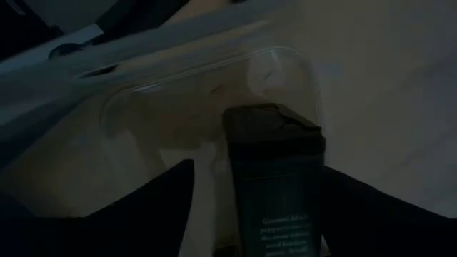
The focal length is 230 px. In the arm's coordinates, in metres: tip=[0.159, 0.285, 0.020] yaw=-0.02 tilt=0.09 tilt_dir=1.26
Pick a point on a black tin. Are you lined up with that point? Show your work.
Black tin: at (278, 171)
Where the gripper would land: (253, 169)
Gap right in the picture ≈ 0.005 m
Gap up in the picture ≈ 0.012 m
Picture right, in the arm's axes = (cos(yaw), sin(yaw)) = (cos(-0.02), sin(-0.02)) = (1.000, -0.020)
Picture up, in the arm's axes = (-sin(yaw), cos(yaw)) = (0.020, 1.000)
Move = gap right × picture right + gap up × picture up = 0.005 × (1.000, -0.020) + 0.012 × (0.020, 1.000) = (0.005, 0.012) m
Target = tip + move = (0.159, 0.285) + (0.005, 0.012) = (0.164, 0.297) m
Length of the move = √(0.005² + 0.012²) = 0.013 m
Lined up (within 0.02 m)? 0.013 < 0.02, so yes
